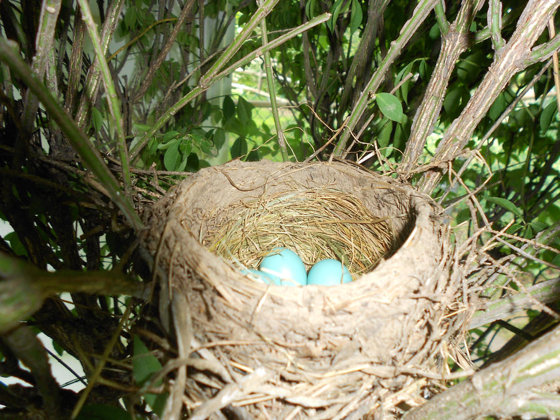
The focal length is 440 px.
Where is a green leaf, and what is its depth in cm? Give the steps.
Pixel: (144, 363)
Edges: (137, 335), (154, 384)
Size in the image = √((154 - 137)² + (384 - 335)²) = 52 px
Physical size ≈ 2.4 cm
Depth = focal length × physical size / size in the image = 440 × 2.4 / 52 = 20.3 cm
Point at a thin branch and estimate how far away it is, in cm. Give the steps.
Pixel: (220, 76)
Edges: (130, 155), (328, 13)
Size in the image = √((328 - 130)² + (155 - 13)²) = 244 px
Physical size ≈ 15.3 cm
Depth = focal length × physical size / size in the image = 440 × 15.3 / 244 = 27.6 cm
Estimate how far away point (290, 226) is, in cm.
40.4
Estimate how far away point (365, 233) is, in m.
0.370
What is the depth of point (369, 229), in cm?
36.6
